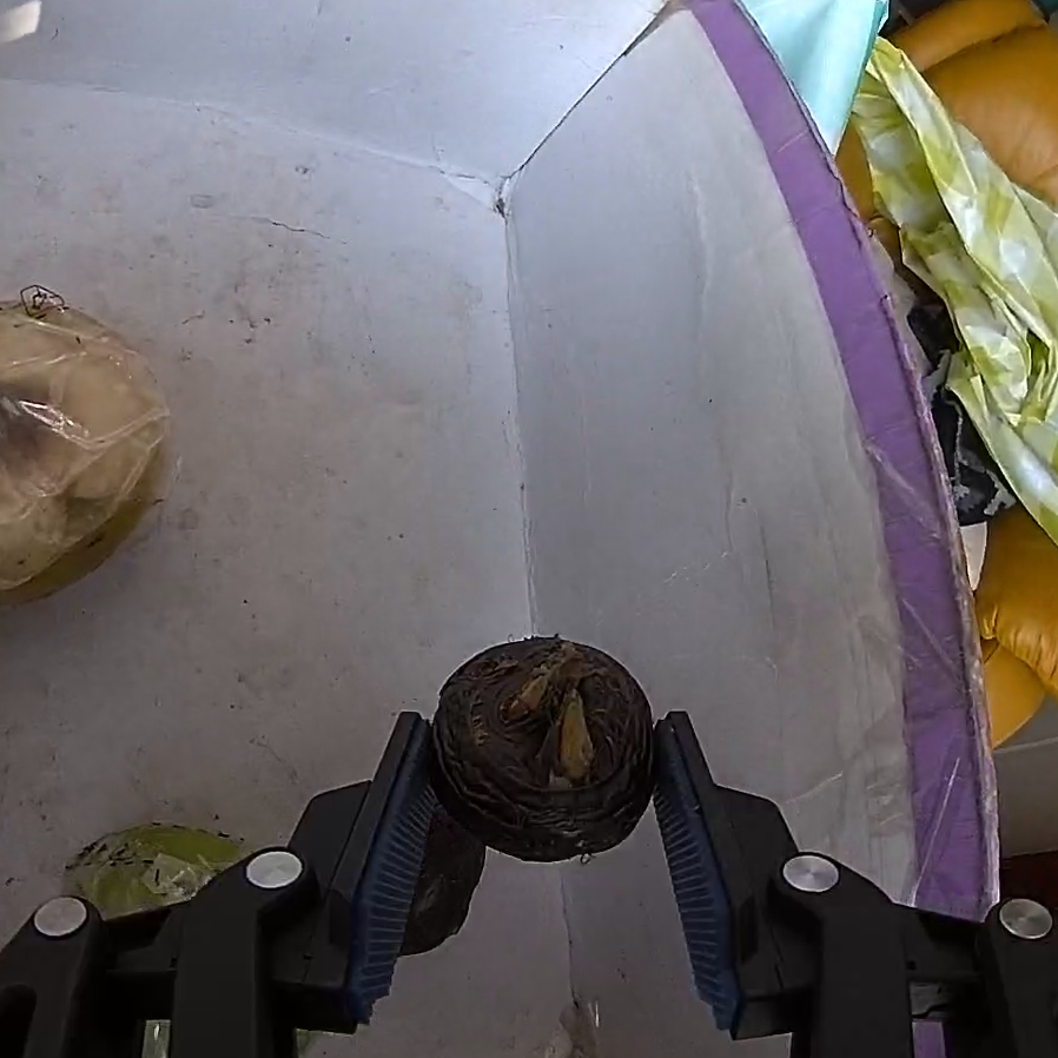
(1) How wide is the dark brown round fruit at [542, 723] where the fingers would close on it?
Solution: Roughly 3 centimeters.
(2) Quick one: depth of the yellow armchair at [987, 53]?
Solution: Estimated at 80 centimeters.
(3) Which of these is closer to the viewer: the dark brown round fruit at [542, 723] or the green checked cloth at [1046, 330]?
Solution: The nearer one is the dark brown round fruit.
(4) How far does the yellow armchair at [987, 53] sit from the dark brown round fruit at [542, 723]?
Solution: roughly 130 centimeters
